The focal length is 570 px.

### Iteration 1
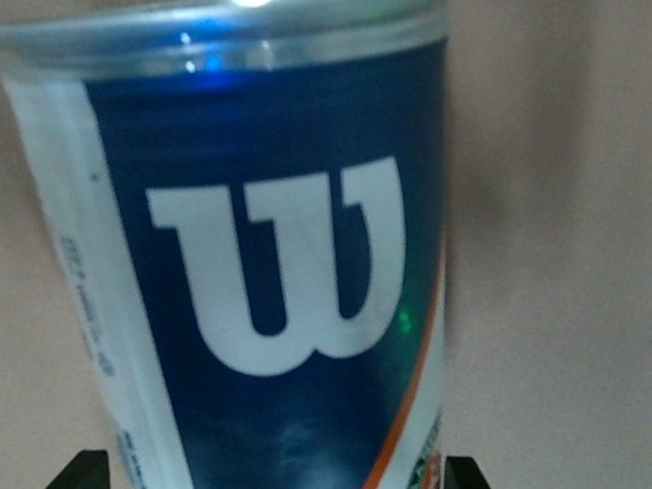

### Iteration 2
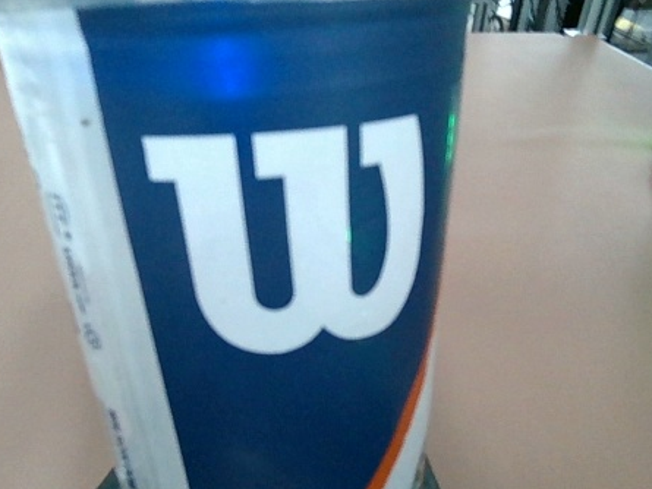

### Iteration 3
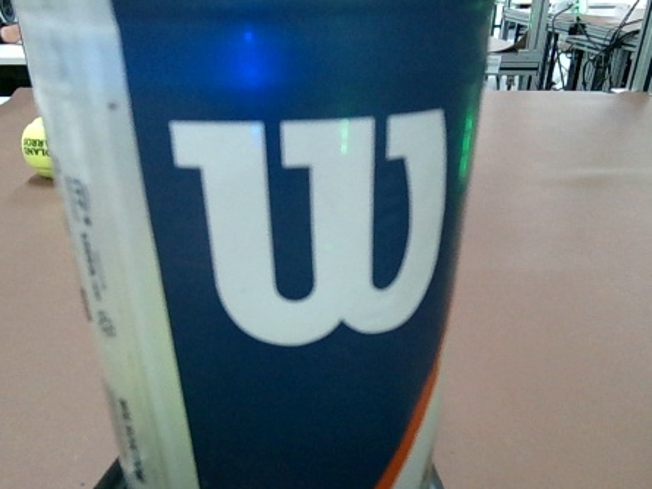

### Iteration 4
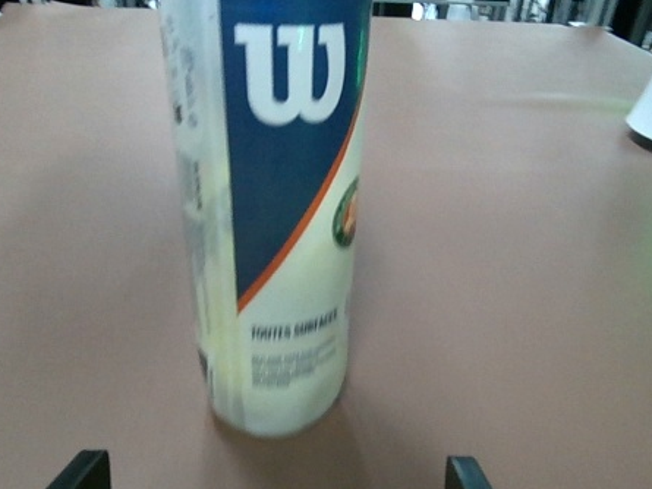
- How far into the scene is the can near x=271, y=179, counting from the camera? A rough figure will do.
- Approximately 0.20 m.
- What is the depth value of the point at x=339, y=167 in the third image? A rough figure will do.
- Approximately 0.07 m.
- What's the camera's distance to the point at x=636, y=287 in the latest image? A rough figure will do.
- Approximately 0.40 m.
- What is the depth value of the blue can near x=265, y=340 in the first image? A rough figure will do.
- Approximately 0.08 m.
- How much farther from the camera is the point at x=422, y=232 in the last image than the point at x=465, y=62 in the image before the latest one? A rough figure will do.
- 0.37 m.
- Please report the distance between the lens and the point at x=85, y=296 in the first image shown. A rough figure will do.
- Approximately 0.09 m.
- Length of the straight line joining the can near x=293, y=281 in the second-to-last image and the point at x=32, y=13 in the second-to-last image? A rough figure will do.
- Approximately 0.05 m.
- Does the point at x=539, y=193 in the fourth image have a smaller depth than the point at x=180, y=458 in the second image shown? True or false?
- False.
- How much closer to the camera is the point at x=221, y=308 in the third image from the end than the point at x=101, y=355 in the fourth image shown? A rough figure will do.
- 0.24 m.
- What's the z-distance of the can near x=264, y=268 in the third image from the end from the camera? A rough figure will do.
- Approximately 0.08 m.
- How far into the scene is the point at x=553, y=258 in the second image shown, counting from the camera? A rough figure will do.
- Approximately 0.53 m.
